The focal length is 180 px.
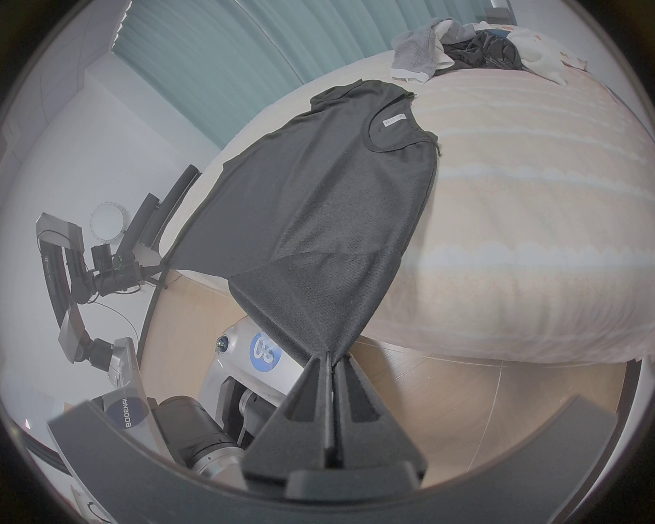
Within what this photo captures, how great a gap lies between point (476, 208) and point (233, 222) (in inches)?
11.85

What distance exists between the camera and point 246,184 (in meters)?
0.303

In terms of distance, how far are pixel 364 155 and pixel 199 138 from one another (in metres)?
2.852

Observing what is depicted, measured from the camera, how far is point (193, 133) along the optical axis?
1.682 m

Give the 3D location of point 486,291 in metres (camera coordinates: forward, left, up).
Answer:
(0.090, -0.104, -0.019)

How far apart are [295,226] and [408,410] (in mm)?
514

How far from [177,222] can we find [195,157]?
201.2cm

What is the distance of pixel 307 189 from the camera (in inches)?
7.66

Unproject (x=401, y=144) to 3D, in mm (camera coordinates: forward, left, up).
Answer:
(153, -76, 121)

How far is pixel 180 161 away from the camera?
1.678 m

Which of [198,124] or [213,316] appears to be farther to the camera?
[198,124]

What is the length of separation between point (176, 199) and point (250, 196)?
2.381m

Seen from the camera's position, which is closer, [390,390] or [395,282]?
[395,282]

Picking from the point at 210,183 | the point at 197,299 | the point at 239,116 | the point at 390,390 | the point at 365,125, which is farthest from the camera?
the point at 239,116

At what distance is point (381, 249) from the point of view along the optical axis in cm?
11.8

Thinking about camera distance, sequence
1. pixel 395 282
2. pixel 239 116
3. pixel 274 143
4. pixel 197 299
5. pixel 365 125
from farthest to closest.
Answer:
pixel 239 116, pixel 197 299, pixel 274 143, pixel 365 125, pixel 395 282

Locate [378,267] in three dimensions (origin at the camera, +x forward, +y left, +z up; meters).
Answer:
(0.111, -0.033, -0.003)

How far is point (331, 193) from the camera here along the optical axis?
173 mm

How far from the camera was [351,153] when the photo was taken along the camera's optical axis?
0.617 ft

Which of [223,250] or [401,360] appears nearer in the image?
[223,250]

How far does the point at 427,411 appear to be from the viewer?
32.5 cm

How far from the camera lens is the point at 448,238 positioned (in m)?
0.105

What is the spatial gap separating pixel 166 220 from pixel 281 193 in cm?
241.1
